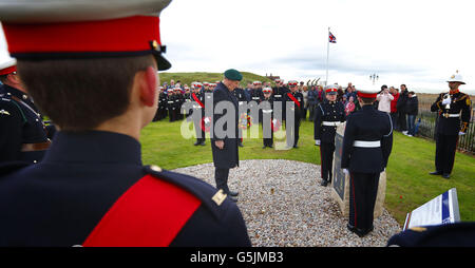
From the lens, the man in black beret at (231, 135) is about 4.47 metres away.
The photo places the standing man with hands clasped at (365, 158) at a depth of 3.49 metres.
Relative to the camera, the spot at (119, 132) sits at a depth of 1.22 metres.
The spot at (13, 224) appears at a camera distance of 1.13 metres.
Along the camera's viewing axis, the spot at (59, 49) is 1.13 metres out.
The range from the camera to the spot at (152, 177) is 1.21 metres.
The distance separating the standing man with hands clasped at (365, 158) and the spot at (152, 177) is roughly 2.91 metres.
